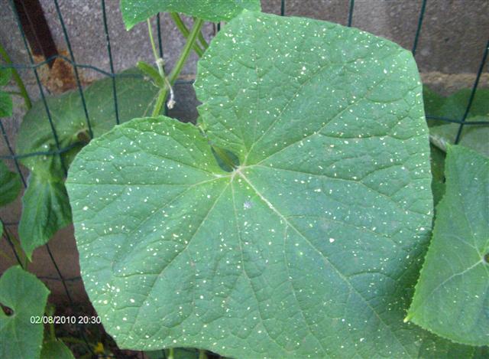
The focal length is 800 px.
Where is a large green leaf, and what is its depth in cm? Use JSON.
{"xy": [272, 210], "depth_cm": 44.0}
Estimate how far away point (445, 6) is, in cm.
61.2
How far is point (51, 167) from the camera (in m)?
0.618
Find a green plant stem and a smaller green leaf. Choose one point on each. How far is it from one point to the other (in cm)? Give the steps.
Green plant stem: at (178, 65), depth ≈ 51.8 cm
Smaller green leaf: at (76, 119), depth ≈ 61.7 cm
Gap across the image ≈ 9.2 cm
Depth gap = 61.7 − 51.8 = 9.9 cm
Total distance = √(gap across the image² + depth gap²) = √(9.2² + 9.9²) = 13.5 cm
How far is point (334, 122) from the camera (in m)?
0.437
